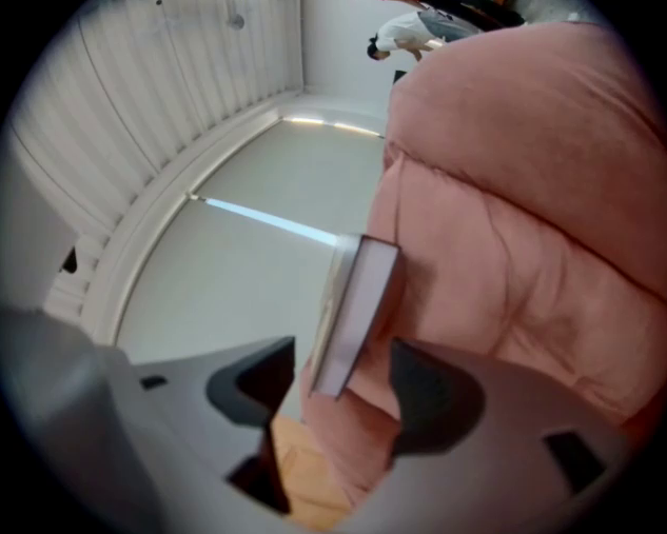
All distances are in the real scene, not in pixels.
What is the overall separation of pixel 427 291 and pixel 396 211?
8.5cm

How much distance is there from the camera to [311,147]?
139.7cm

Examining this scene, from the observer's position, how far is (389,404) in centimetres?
18.2

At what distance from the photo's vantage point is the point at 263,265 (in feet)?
2.91

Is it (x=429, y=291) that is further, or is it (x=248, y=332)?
(x=248, y=332)

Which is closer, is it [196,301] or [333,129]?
[196,301]

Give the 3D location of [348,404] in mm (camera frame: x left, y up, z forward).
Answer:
(-25, -243, 227)

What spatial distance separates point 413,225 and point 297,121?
100.26 inches

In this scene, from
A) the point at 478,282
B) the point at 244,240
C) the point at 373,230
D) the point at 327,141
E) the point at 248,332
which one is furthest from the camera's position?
the point at 327,141

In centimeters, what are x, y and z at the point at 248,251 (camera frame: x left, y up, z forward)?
(53.0, 9.7, 91.5)

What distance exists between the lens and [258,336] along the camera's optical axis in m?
0.74

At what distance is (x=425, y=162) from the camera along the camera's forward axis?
143 mm

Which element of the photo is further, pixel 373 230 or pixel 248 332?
pixel 248 332

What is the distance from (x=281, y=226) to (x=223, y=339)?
75.4cm

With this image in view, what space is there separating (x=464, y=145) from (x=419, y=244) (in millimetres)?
108

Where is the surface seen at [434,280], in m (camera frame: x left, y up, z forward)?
(-0.095, -0.013, 0.134)

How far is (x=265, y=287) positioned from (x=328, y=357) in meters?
0.82

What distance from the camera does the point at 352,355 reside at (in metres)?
0.12

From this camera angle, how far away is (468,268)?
11.9cm

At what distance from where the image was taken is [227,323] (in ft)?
2.44

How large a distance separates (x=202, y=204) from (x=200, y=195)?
149mm

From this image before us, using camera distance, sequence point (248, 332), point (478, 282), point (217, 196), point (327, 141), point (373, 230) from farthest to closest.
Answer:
point (327, 141)
point (217, 196)
point (248, 332)
point (373, 230)
point (478, 282)

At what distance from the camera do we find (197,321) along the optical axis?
72.6cm
